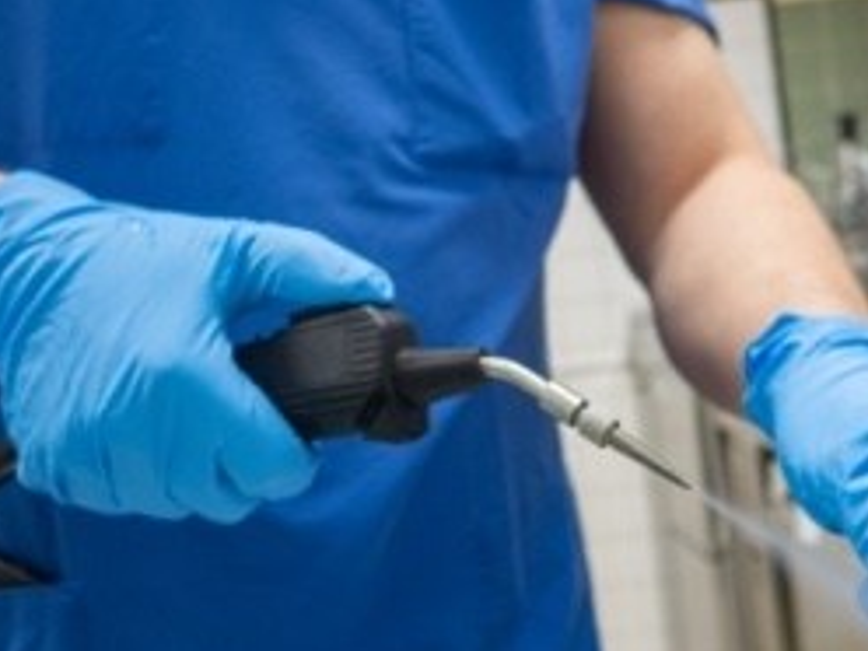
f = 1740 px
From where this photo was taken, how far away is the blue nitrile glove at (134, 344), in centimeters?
About 62.9 centimeters.
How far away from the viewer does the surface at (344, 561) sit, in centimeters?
About 79.2 centimeters.
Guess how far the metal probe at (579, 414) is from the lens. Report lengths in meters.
The depth is 0.643 meters.
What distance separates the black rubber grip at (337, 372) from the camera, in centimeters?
Approximately 62.1 centimeters.
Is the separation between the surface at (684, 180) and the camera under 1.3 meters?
yes
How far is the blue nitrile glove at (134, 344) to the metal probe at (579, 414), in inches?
roughly 6.5 inches
